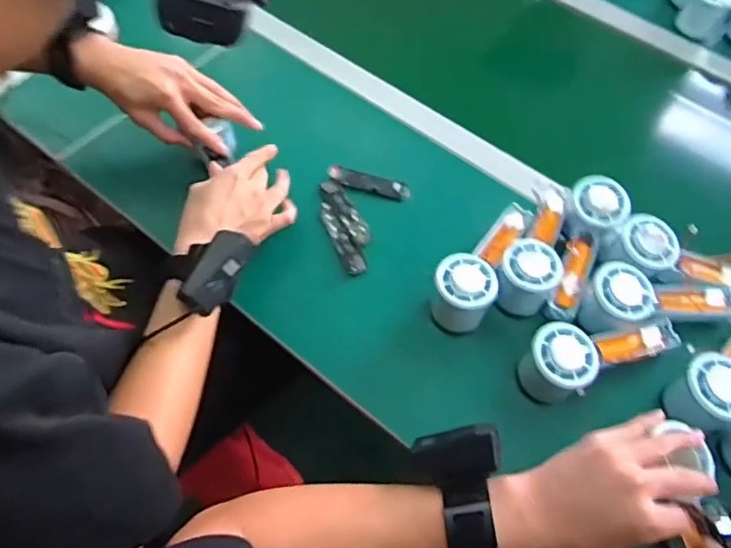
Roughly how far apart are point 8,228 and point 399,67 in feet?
3.113

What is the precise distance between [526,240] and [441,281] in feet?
0.325

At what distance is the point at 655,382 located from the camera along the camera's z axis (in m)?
0.482

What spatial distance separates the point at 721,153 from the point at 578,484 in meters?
0.823

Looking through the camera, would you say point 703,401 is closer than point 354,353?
Yes

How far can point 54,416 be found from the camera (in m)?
0.314

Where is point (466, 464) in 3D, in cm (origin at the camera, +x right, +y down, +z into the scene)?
(7.6, 14.1, 41.4)

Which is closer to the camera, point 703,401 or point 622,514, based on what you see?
point 622,514

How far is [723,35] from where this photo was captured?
2.451 ft

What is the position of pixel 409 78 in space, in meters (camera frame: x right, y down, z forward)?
(0.097, -0.430, 1.169)

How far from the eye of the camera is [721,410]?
1.447 feet

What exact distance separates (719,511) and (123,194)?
691 millimetres

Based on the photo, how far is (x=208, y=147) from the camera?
23.71 inches

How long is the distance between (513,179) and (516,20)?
46.0cm

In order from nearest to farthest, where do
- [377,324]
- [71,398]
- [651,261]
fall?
[71,398]
[651,261]
[377,324]

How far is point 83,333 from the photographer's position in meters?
0.402

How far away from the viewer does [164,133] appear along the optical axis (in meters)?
0.584

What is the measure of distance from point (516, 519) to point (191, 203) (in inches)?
15.30

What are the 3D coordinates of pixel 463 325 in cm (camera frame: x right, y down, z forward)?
(9.9, 5.1, 54.2)

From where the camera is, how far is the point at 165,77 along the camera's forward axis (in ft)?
1.843

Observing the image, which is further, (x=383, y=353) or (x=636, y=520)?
(x=383, y=353)

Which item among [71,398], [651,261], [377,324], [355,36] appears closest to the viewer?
[71,398]

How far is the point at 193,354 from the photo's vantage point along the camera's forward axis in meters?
0.487
